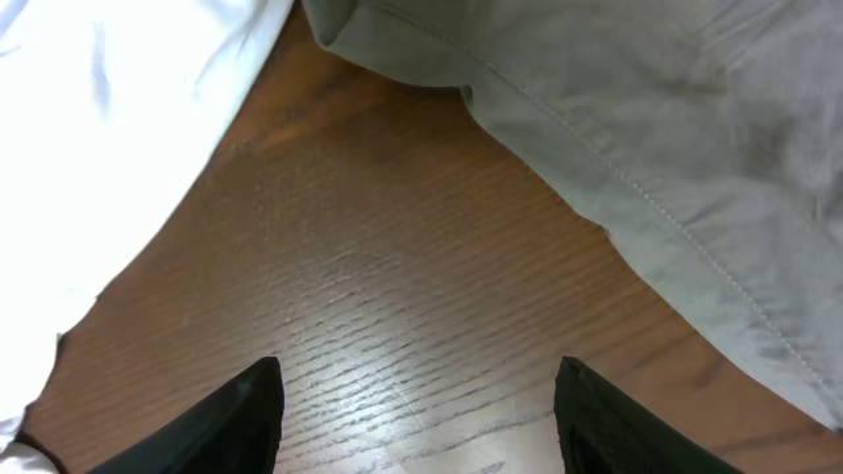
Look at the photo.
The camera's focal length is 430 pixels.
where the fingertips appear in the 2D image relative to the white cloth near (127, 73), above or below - Below.
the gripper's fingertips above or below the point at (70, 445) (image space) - Above.
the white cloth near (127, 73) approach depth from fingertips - 11.8 cm.
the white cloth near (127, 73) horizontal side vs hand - Left.
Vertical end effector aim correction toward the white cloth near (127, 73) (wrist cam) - Up.
